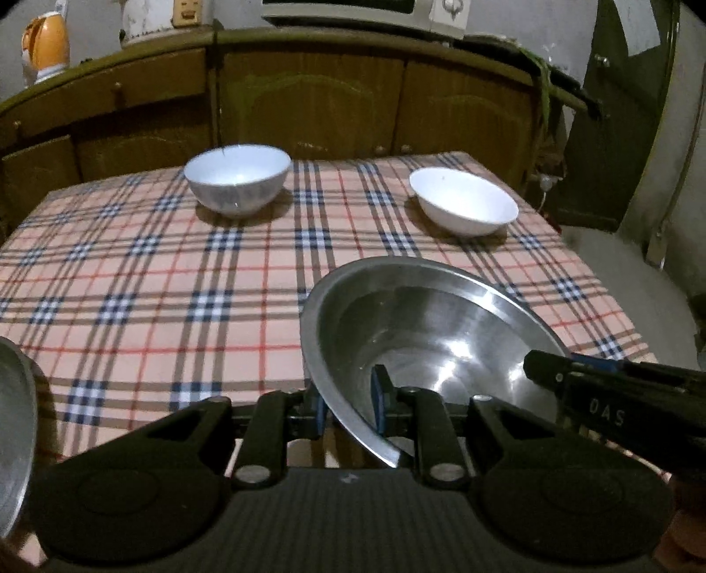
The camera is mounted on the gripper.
For this image, determine the depth of the checked tablecloth at (146, 282). Use cm. Round it.

~29 cm.

Looking at this photo, is the spot at (307, 418) farther from the camera than the spot at (152, 93)? True or false?

False.

Please report the distance between the lens and the large steel bowl at (424, 335). Use cm. Round it.

~22 cm.

i need the depth for the spot at (151, 194)
Use cm. Round it.

~42 cm.

how far away is the spot at (630, 288) from the camera in this shot
Use cm. Round it.

~125 cm.

The spot at (111, 146) — depth, in cm? Round it.

~56 cm.

Camera distance of the spot at (219, 170), in cm? Round it.

~39 cm.

